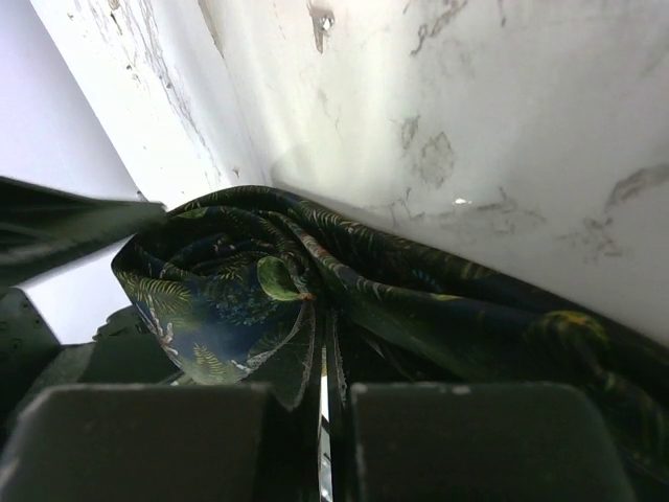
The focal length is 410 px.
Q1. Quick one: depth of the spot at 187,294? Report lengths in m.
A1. 0.134

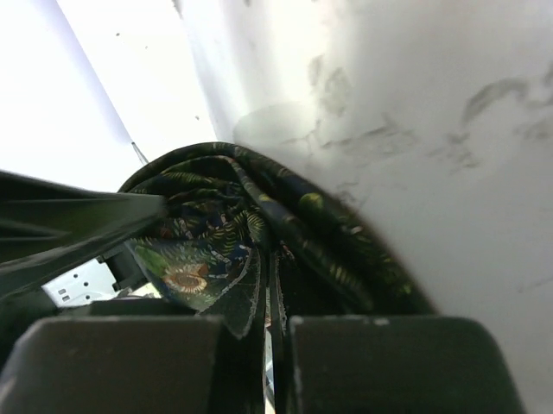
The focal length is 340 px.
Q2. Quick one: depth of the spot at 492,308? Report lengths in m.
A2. 0.064

